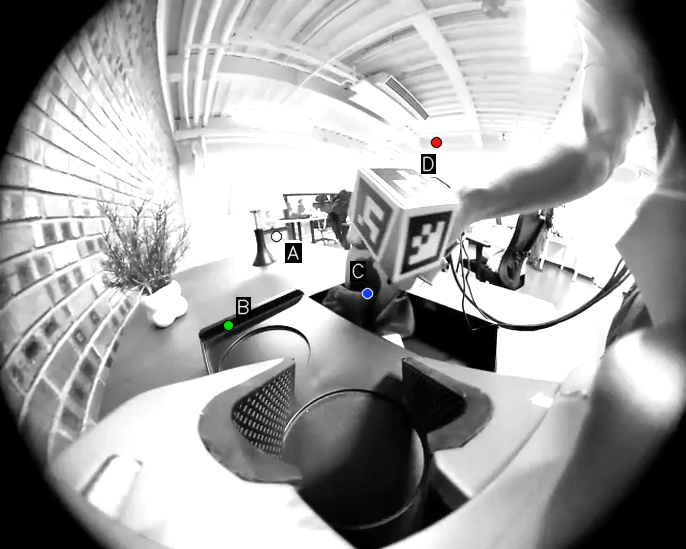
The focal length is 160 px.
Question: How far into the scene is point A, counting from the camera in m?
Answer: 3.720

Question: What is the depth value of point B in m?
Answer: 0.152

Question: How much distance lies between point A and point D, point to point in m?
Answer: 4.812

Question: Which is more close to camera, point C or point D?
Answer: point C

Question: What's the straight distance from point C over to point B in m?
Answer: 0.176

